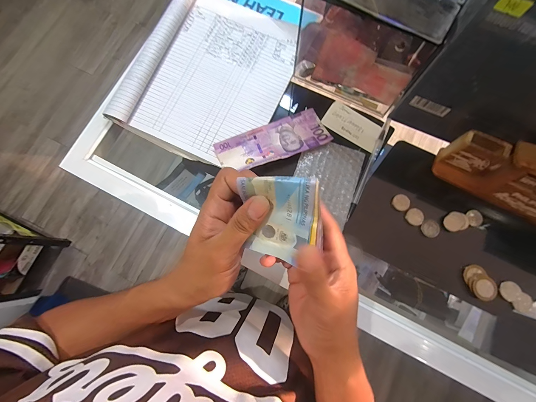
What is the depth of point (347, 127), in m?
0.377
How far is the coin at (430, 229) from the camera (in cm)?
35.0
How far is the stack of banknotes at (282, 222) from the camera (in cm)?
22.5
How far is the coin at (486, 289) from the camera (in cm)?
33.1
